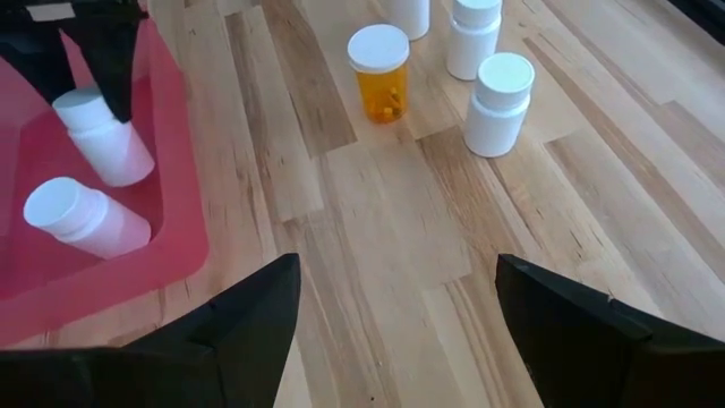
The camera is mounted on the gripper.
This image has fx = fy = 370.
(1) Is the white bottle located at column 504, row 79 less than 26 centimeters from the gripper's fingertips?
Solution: yep
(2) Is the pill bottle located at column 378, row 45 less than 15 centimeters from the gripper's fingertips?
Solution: nope
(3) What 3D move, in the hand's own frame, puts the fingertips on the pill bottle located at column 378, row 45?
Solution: 0.4 centimeters to the left, then 7.0 centimeters up, then 19.5 centimeters forward
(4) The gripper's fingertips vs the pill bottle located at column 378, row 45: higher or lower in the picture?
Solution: lower
